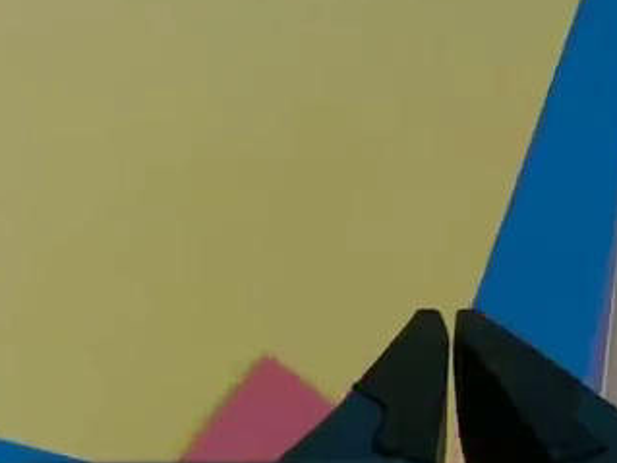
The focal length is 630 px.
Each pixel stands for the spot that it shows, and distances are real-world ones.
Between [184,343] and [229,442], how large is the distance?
42 millimetres

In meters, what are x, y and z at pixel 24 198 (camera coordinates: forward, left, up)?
(0.244, 0.102, 0.012)

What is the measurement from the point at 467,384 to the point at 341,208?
0.541 feet

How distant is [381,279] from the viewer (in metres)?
0.250

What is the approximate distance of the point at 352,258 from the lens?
250mm

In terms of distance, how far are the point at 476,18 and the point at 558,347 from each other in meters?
0.142

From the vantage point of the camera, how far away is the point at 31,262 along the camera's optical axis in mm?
244

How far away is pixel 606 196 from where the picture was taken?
25.5 cm

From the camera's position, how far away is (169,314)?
24.6 cm

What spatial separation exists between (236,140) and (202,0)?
5.4 cm

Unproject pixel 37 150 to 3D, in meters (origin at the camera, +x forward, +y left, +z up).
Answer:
(0.244, 0.097, 0.030)

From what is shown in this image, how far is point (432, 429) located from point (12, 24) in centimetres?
23.5

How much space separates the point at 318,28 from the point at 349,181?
0.061 meters

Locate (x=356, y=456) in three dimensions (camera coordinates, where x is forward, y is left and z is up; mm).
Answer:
(59, -5, -21)

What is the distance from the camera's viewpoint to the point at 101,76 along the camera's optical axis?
0.244m

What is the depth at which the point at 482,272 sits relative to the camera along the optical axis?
252 millimetres

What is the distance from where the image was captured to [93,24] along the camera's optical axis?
0.801ft

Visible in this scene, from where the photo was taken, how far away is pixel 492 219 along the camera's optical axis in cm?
25.2
